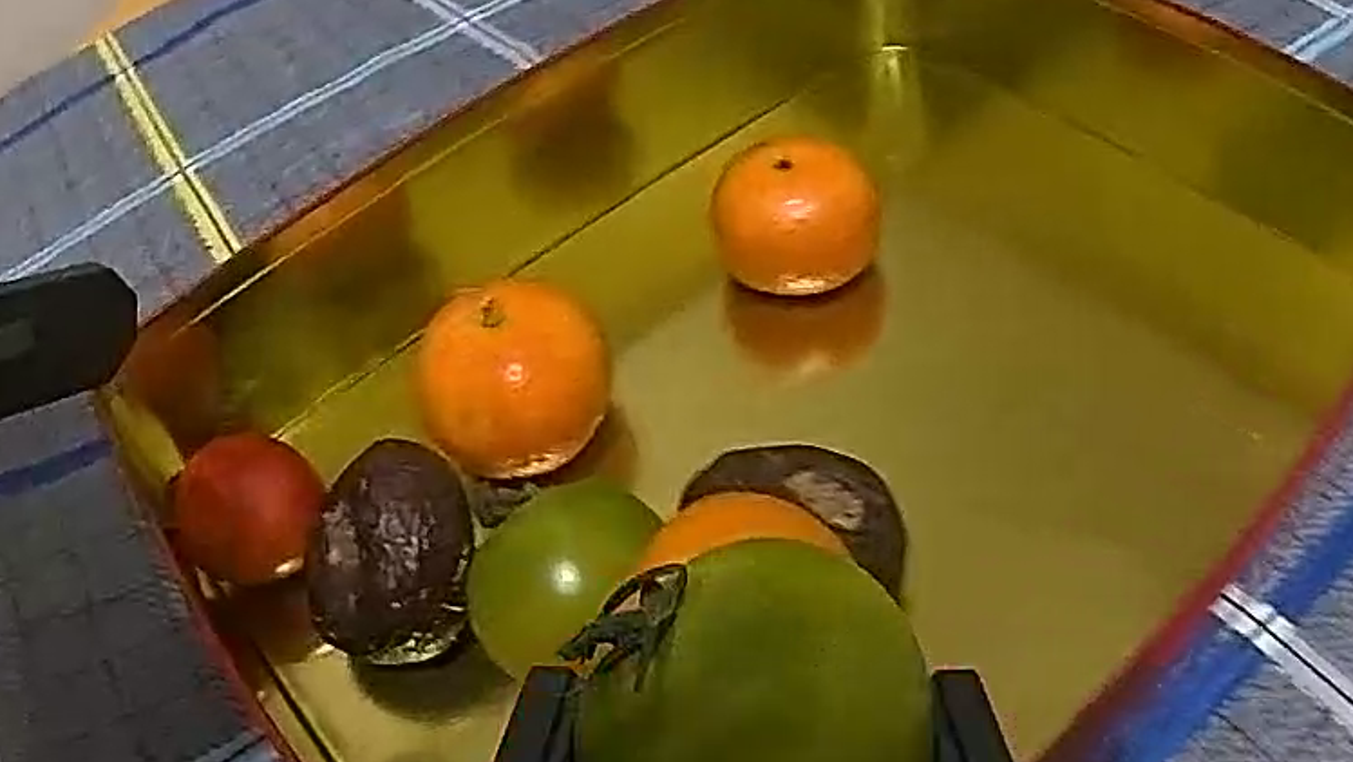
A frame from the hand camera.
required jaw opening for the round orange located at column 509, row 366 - 3.8 cm
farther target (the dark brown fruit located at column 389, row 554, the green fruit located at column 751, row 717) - the dark brown fruit
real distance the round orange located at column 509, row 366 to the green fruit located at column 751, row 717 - 12.3 cm
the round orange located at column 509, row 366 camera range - 20.6 cm
